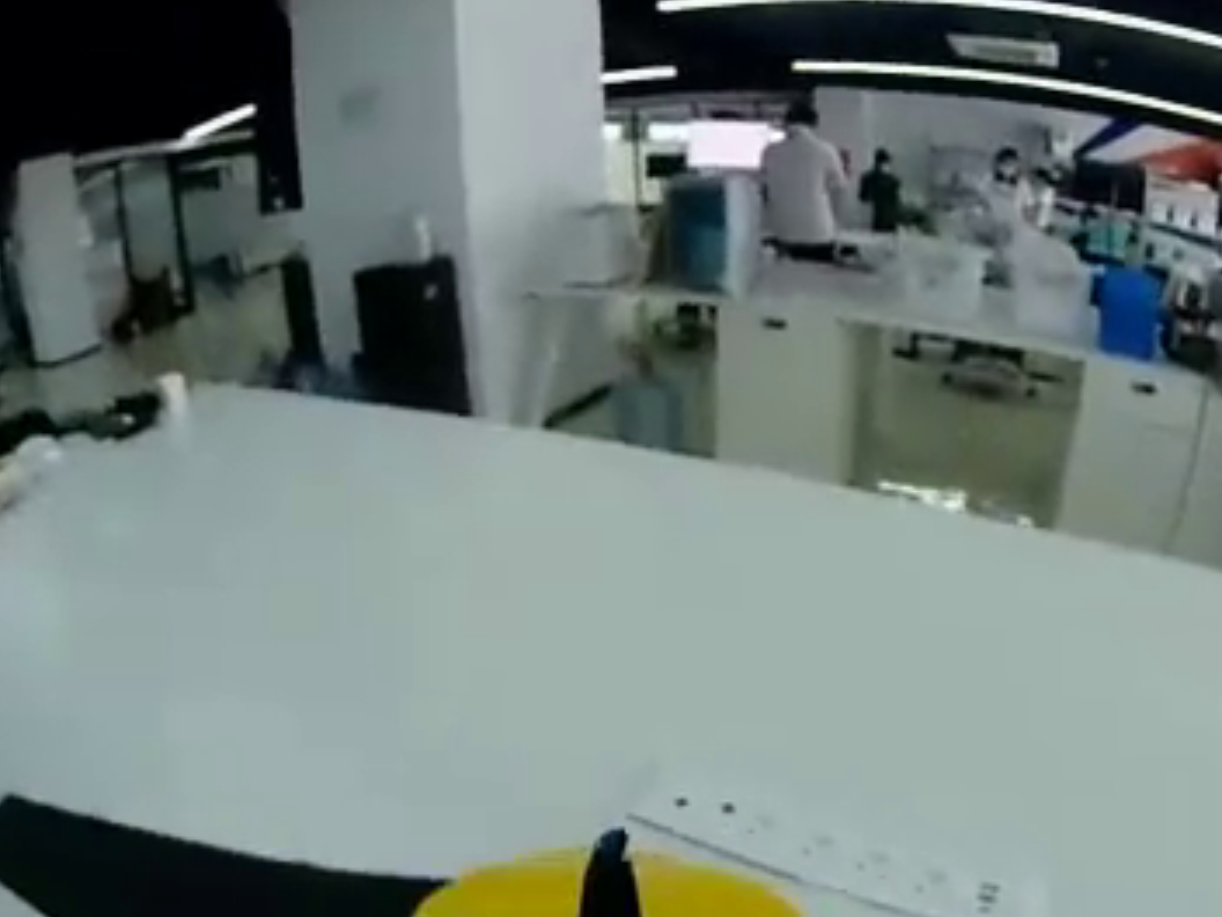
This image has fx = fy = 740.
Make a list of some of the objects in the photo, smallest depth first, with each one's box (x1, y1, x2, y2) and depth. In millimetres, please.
1. blue box: [1097, 267, 1163, 361]; 1721 mm
2. white cabinet: [1055, 358, 1205, 552]; 1737 mm
3. white cabinet: [715, 302, 868, 483]; 2288 mm
4. black suitcase: [354, 257, 472, 417]; 2644 mm

